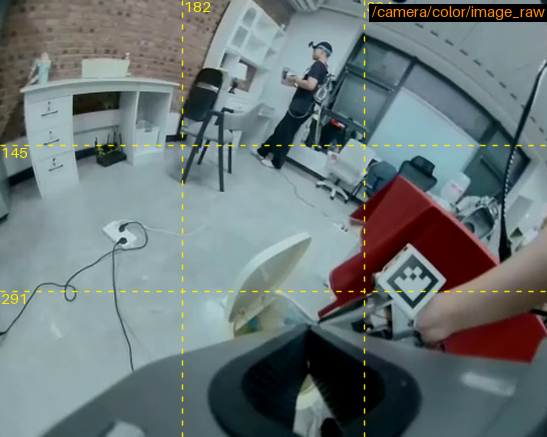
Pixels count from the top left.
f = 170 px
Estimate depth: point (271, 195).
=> From where the picture was taken, point (271, 195) is about 1.80 m away.
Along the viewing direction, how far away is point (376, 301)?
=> From the look of it, point (376, 301) is 0.21 m from the camera.
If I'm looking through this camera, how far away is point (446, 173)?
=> Point (446, 173) appears at a camera distance of 2.05 m.
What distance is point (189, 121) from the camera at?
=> The z-distance from the camera to point (189, 121) is 2.10 m.
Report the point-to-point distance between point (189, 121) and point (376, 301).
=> The segment joining point (189, 121) and point (376, 301) has a length of 2.65 m.
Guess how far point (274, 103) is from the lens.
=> The distance between the camera and point (274, 103) comes out to 2.76 m.
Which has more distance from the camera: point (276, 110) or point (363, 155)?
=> Checking point (363, 155) against point (276, 110), the farther from the camera turns out to be point (276, 110).
